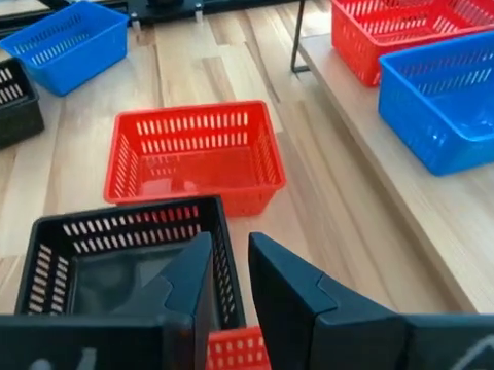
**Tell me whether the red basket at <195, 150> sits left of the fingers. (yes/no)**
yes

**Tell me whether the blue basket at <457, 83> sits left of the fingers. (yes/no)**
no

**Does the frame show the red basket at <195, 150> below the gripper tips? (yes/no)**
no

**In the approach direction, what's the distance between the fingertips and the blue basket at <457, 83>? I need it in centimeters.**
24.2 cm

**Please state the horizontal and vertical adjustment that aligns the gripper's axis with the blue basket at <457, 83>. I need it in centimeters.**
23.7 cm right and 3.7 cm up

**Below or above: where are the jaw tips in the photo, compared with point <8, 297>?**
above

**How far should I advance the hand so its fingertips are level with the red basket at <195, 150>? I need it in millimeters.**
266 mm

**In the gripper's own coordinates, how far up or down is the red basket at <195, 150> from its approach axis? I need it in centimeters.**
3.7 cm down

